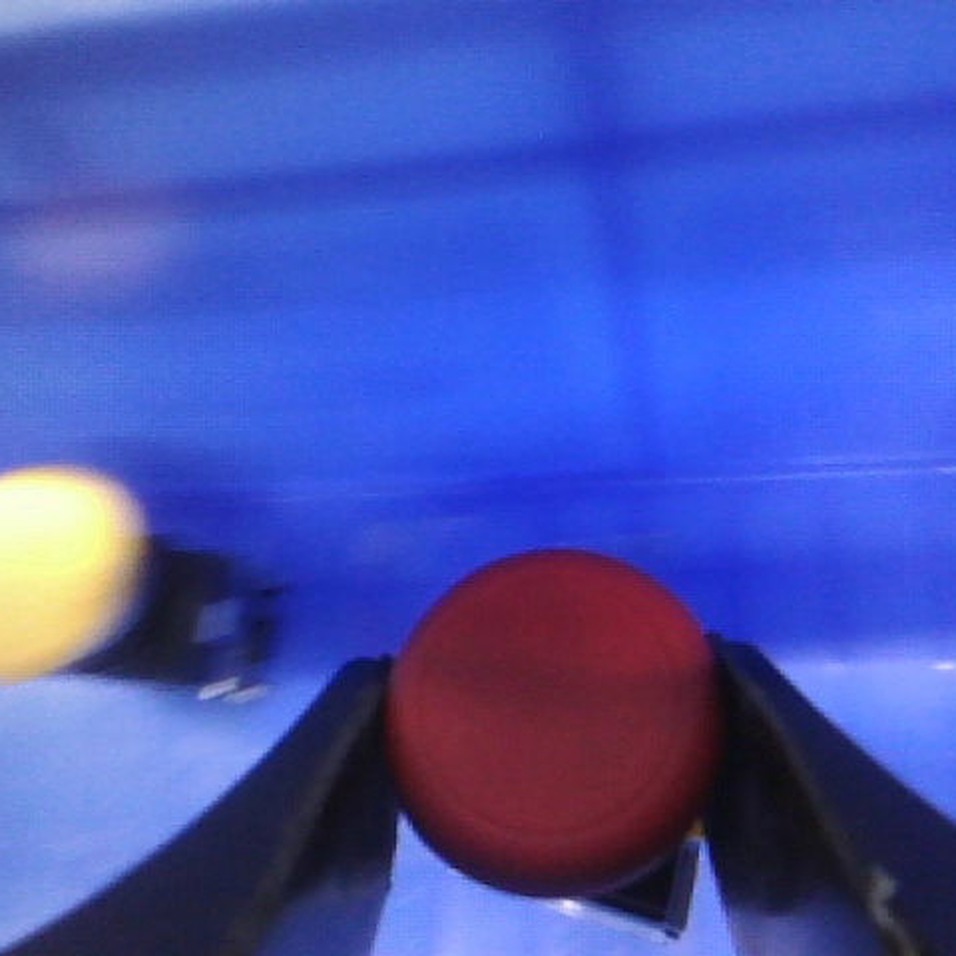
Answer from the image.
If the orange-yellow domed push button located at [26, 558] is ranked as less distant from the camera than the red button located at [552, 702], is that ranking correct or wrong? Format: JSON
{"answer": "wrong"}
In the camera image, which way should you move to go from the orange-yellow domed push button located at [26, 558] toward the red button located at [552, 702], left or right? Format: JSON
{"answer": "right"}
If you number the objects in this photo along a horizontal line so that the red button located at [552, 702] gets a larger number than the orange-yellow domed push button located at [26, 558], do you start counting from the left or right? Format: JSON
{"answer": "left"}
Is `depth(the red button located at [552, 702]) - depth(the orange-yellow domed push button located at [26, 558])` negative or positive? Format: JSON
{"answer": "negative"}
